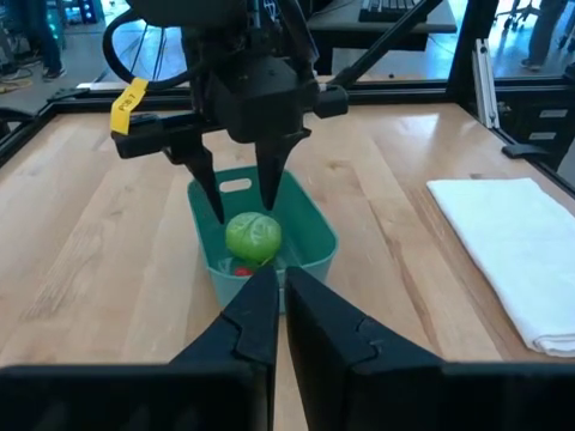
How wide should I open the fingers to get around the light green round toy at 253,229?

To grasp the light green round toy at 253,229, the gripper must open about 4.8 cm.

